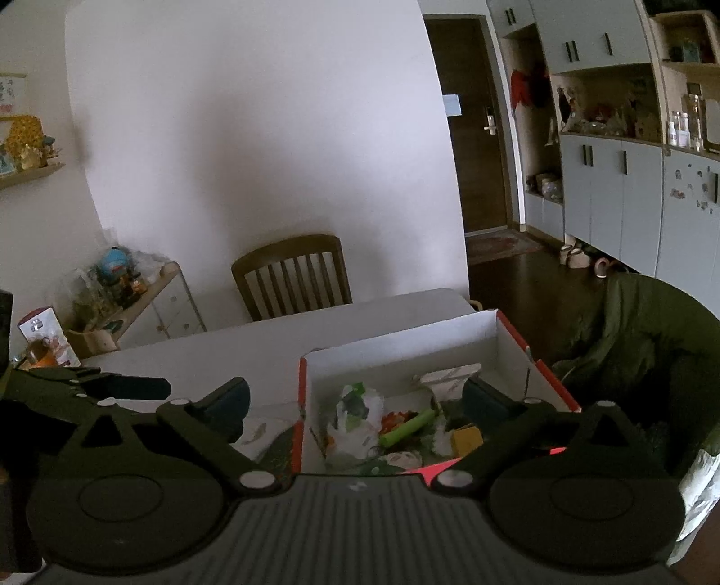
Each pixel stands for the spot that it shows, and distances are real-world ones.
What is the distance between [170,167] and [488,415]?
143.3cm

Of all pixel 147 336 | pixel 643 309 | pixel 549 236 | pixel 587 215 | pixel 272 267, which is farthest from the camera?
pixel 549 236

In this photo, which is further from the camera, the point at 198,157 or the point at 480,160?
the point at 480,160

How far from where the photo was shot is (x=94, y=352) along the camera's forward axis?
829mm

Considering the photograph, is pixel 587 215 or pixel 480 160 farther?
pixel 480 160

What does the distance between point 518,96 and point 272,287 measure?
2.43 m

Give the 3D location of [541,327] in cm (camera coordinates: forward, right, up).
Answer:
(168.7, 102.3, -13.9)

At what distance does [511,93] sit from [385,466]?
9.659 ft

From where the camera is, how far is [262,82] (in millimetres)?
1062

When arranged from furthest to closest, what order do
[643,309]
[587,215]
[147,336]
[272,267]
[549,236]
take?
[549,236] → [587,215] → [272,267] → [147,336] → [643,309]

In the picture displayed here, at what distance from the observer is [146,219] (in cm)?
118.8

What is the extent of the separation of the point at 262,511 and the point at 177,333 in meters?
1.41

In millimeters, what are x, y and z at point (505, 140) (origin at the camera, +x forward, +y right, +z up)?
(2503, 1279, 1428)

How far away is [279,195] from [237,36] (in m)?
0.72

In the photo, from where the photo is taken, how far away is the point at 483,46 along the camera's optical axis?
216.6cm

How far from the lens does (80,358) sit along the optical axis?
2.726ft

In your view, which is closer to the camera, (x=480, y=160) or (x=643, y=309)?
(x=643, y=309)

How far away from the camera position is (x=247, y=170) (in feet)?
3.93

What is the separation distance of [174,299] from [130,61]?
1.10 metres

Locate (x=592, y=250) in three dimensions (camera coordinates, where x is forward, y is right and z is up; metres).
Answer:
(1.948, 1.660, 0.369)

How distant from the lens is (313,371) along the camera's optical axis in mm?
458

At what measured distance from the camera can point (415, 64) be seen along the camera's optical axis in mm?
1108

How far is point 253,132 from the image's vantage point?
44.93 inches
